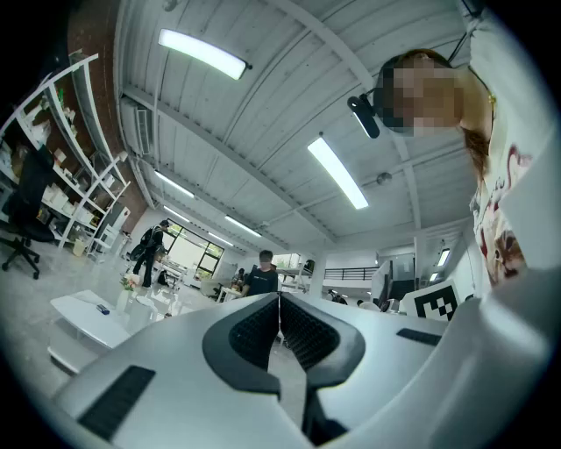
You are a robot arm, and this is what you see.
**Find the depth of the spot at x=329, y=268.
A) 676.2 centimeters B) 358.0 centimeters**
A) 676.2 centimeters

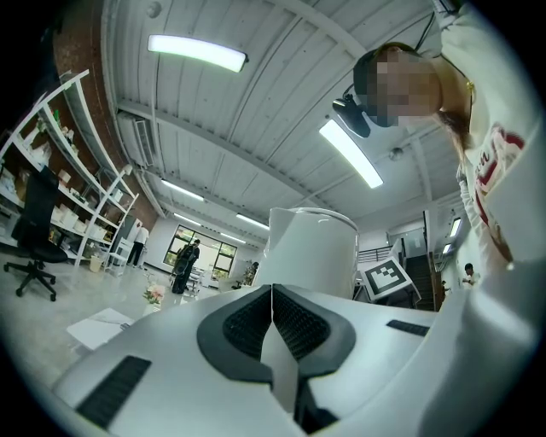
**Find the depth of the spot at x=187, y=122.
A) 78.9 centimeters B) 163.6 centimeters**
B) 163.6 centimeters

